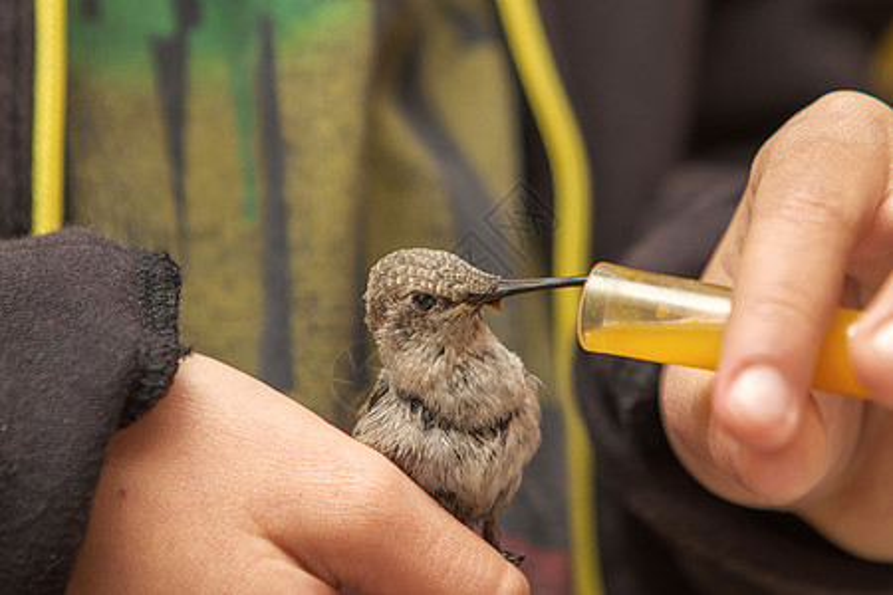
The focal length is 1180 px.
Q1. Given 0.33 m, is the hummingbird nearer the camera than that?
A1. yes

Q2. In this picture, how far from the camera is point (171, 203)?
A2. roughly 0.232 m

Q3. Point (387, 443) or point (203, 54): which one is nearer the camera?
A3. point (387, 443)

Q4. How far away from the viewer does point (469, 135) sit?
A4. roughly 0.238 m

